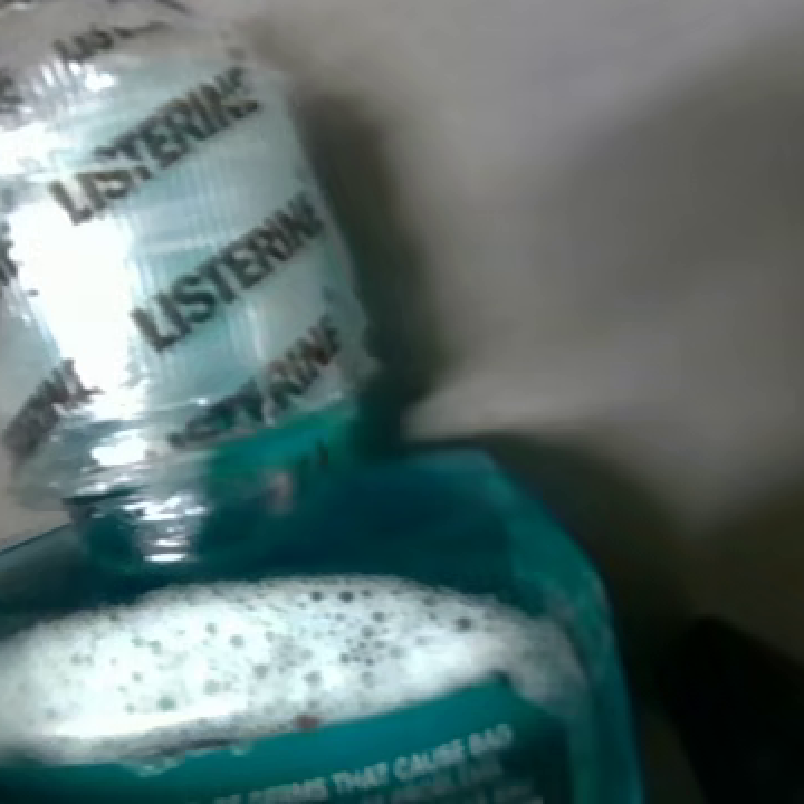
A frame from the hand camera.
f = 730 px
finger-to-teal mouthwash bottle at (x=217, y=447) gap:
4 centimeters.
